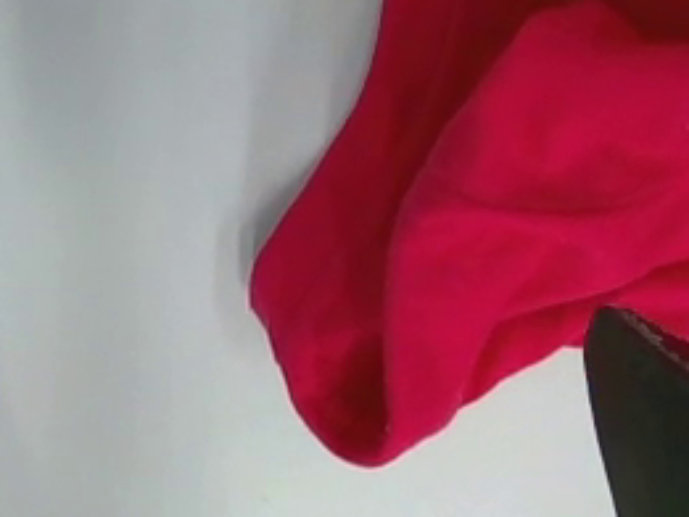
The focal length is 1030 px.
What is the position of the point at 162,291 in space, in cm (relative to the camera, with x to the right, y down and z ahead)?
(-4.8, 0.8, 26.9)

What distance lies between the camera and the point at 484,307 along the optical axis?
0.22m

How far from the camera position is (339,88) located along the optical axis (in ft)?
0.79

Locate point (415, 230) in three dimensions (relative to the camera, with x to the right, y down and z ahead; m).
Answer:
(0.014, -0.006, 0.207)

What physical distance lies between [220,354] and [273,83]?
0.255 ft

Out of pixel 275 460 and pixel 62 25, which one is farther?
pixel 275 460

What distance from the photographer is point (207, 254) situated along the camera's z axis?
263mm

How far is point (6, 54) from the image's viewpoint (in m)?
0.24

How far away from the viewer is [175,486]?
299 millimetres

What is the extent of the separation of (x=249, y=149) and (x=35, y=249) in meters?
0.07

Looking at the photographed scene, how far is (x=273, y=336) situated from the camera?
253mm

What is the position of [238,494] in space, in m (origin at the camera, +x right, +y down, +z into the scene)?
(-0.031, 0.068, 0.298)

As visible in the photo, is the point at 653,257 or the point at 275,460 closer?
the point at 653,257

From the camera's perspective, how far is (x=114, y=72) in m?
0.24

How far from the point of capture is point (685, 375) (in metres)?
0.12

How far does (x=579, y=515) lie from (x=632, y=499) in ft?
0.54

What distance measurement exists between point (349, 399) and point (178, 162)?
7.1 cm

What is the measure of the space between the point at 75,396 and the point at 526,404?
124 millimetres

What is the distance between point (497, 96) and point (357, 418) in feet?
0.30

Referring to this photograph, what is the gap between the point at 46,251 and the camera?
0.27m
